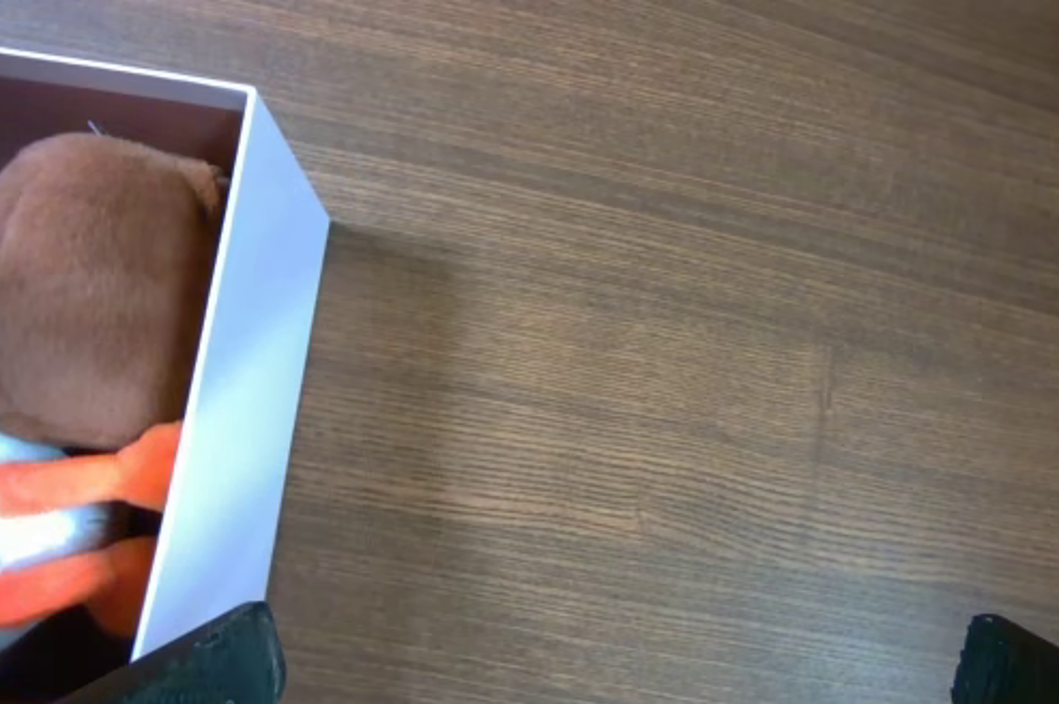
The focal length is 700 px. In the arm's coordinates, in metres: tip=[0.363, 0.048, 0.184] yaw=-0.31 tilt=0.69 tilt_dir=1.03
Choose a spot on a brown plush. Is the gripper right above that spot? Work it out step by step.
Brown plush: at (82, 260)
Going straight down, the gripper lands at: (543, 583)
Error right in the picture ≈ -0.142 m
Error up in the picture ≈ 0.093 m
Picture right, in the arm's axes = (cos(yaw), sin(yaw)) = (cos(-0.31), sin(-0.31)) = (0.952, -0.305)
Picture up, in the arm's axes = (-sin(yaw), cos(yaw)) = (0.305, 0.952)
Move = error right * picture right + error up * picture up = -0.142 * (0.952, -0.305) + 0.093 * (0.305, 0.952) = (-0.107, 0.132) m
New position = tip + move = (0.363, 0.048) + (-0.107, 0.132) = (0.256, 0.180) m
Length of the move = sqrt((-0.107)^2 + 0.132^2) = 0.170 m
Lined up (within 0.02 m)? 0.170 >= 0.02, so no
